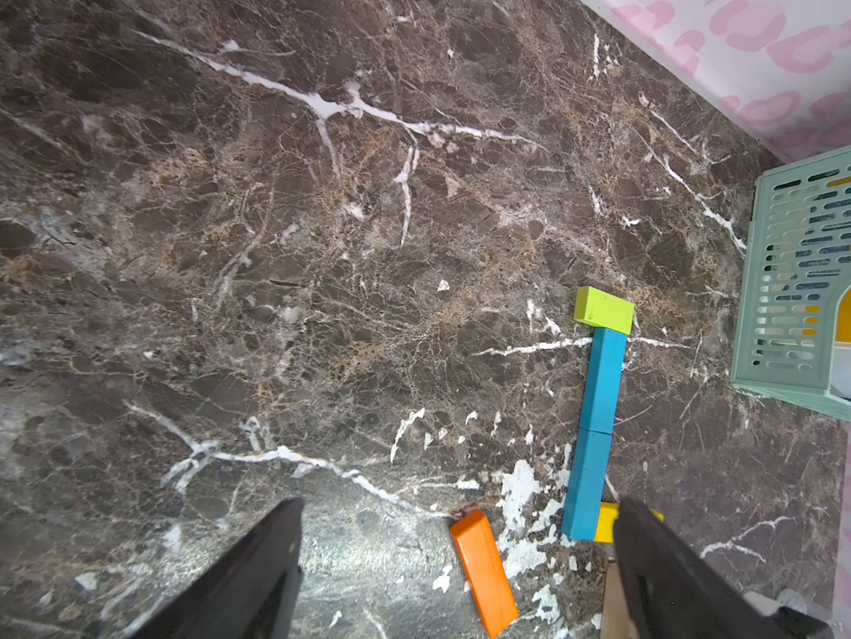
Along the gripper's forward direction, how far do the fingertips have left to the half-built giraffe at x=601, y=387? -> Around 20.8 centimeters forward.
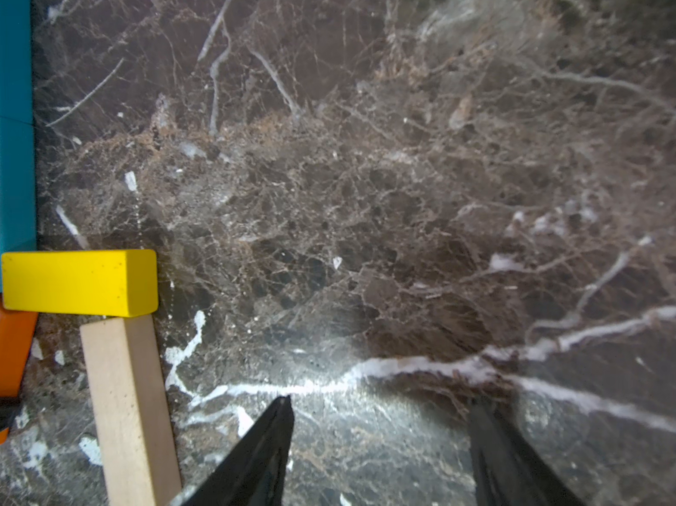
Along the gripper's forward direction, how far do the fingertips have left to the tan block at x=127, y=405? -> Around 2.9 centimeters forward.
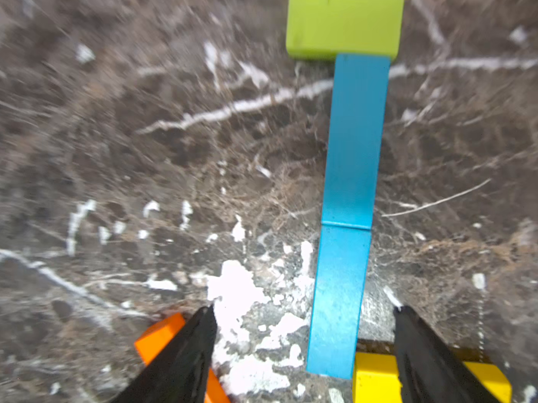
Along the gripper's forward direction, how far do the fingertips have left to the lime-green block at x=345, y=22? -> Around 9.3 centimeters forward.
